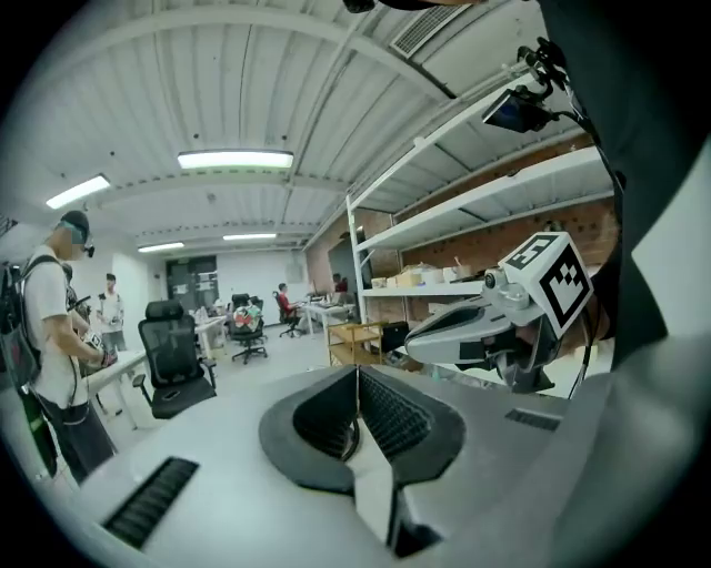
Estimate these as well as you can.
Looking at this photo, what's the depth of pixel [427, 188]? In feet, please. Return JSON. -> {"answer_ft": 4.4}
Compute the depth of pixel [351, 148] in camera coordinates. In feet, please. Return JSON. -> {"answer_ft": 6.4}
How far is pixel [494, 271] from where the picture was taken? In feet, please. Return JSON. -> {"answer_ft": 0.5}
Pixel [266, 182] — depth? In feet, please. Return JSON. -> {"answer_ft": 6.9}
